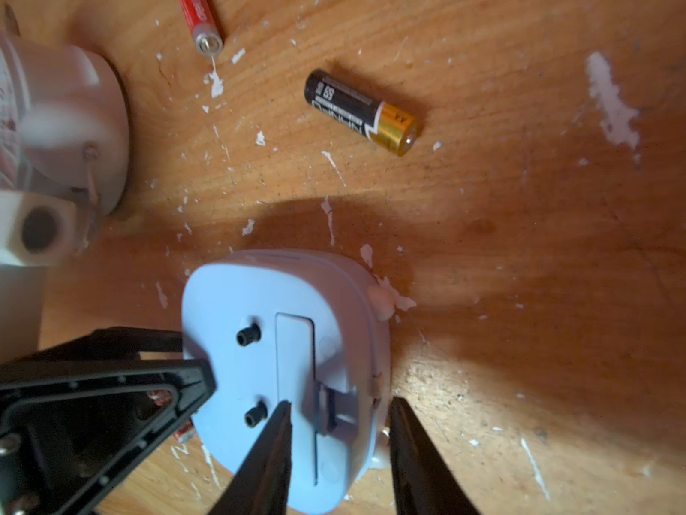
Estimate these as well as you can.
Next, the distance between the point at 673,36 and the white clock at 66,119.
[A] 26.0 cm
[B] 44.9 cm
A
Distance from the latch at 333,408 to the black knob at 255,418?
[A] 3.1 cm
[B] 5.2 cm
A
how far is it the point at 3,155 to the battery cover at 294,352
[A] 19.9 cm
[B] 29.2 cm
A
distance from camera to the black knob at 255,418?
[A] 21.4 cm
[B] 10.8 cm
B
